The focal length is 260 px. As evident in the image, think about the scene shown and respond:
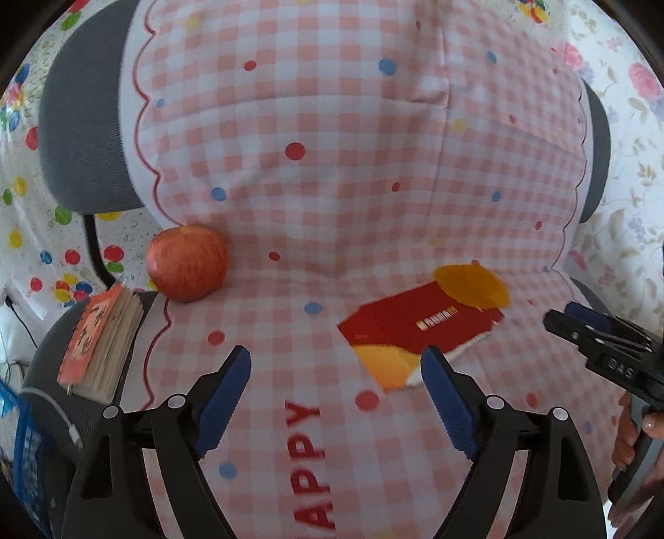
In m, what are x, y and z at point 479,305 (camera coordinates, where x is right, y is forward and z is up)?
(0.145, 0.228, -0.023)

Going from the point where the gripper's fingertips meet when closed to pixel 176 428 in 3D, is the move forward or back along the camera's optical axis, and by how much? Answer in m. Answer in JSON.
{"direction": "back", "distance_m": 0.076}

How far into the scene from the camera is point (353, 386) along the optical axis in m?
0.161

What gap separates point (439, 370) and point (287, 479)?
109mm

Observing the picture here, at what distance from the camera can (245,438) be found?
132 millimetres

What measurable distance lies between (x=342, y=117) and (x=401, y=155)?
2.46 inches

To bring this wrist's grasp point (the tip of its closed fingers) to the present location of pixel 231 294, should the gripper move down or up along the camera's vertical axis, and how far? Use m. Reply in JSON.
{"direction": "up", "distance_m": 0.023}

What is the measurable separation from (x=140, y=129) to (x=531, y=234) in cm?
46.7

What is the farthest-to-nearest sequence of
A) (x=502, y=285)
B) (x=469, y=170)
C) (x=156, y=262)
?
(x=502, y=285) → (x=469, y=170) → (x=156, y=262)

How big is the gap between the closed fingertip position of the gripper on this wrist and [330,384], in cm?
4.7

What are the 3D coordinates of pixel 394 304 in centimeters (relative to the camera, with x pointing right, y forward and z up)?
(5.1, 21.3, -1.9)

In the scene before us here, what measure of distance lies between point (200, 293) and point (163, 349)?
0.206ft

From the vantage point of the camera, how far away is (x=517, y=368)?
0.177m

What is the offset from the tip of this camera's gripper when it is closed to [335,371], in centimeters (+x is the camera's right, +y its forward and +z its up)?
(0.1, 4.0, -2.7)

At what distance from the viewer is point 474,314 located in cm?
21.6

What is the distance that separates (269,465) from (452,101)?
305 mm

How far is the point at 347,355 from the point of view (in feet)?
0.586

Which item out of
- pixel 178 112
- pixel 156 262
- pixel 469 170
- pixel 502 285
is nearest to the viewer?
pixel 178 112

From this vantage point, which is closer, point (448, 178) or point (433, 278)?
point (448, 178)

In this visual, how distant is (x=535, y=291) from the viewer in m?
0.270

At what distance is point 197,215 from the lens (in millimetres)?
212

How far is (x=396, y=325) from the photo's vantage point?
7.63 inches

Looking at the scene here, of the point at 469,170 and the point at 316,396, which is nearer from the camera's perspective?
the point at 316,396

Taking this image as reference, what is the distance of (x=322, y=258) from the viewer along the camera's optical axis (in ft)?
0.828

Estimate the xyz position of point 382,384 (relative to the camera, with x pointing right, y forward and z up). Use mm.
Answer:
(32, 160, -68)

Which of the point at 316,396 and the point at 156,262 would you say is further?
the point at 156,262

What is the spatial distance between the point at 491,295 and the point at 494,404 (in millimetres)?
222
